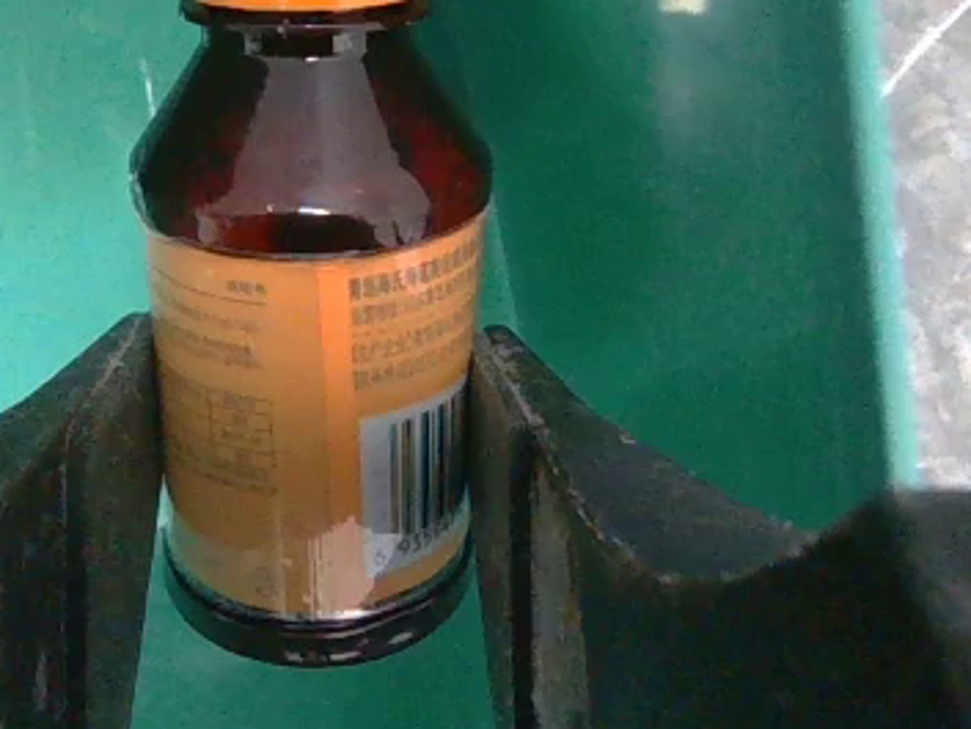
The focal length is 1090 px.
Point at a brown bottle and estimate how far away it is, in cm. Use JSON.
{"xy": [309, 174], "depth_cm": 11.3}
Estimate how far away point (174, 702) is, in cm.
24.0
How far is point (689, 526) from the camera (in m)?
0.074
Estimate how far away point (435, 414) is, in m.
0.125
